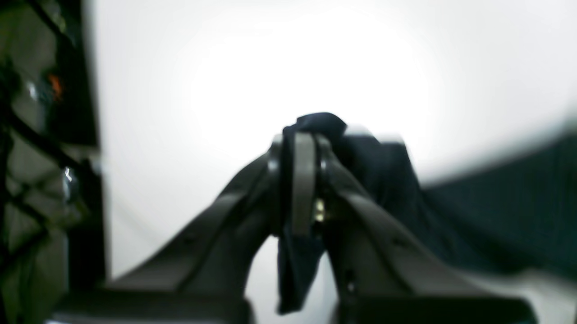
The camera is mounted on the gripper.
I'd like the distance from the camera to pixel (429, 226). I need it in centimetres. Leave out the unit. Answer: 17.9
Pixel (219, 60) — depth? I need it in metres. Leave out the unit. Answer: 0.284
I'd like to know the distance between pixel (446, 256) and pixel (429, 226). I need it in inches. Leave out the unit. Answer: 0.9
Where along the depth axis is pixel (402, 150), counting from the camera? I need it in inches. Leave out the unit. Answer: 7.6
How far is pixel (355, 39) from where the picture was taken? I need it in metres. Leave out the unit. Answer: 0.223
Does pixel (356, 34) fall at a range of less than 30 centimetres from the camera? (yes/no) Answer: Yes.
